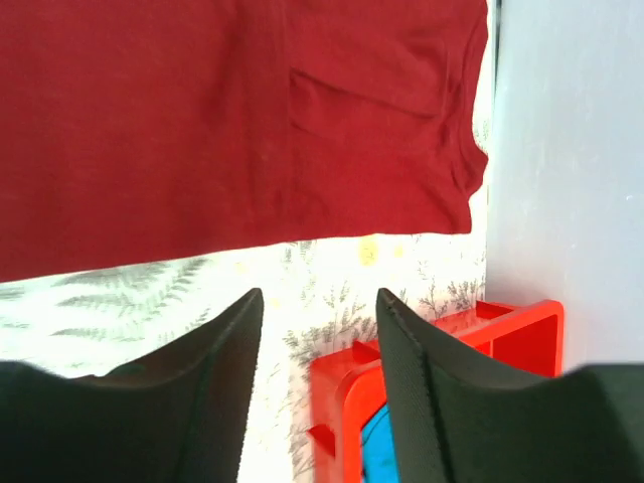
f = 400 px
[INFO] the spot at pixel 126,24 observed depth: 23.1 centimeters.
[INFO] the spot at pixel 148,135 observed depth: 24.5 centimeters.
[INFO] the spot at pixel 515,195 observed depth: 45.2 centimeters.
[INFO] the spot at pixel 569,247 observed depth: 41.0 centimeters.
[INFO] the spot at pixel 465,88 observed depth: 40.0 centimeters.
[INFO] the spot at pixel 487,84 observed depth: 43.1 centimeters.
